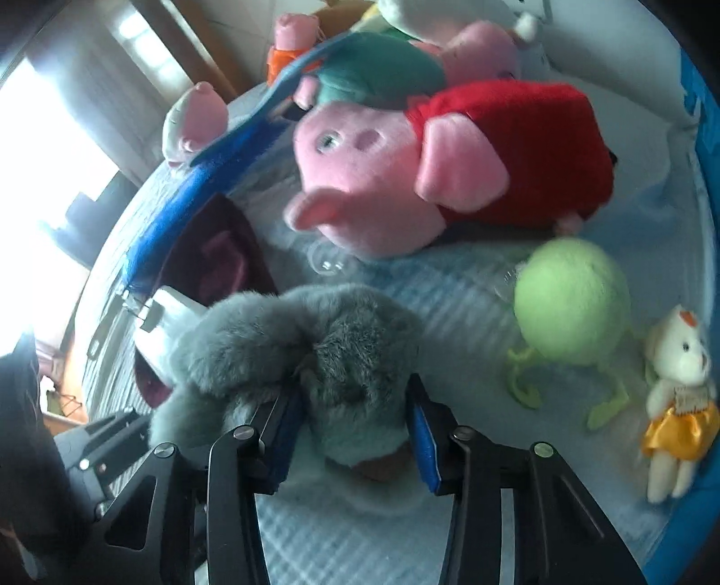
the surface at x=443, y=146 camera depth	0.104 m
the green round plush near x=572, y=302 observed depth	0.092 m
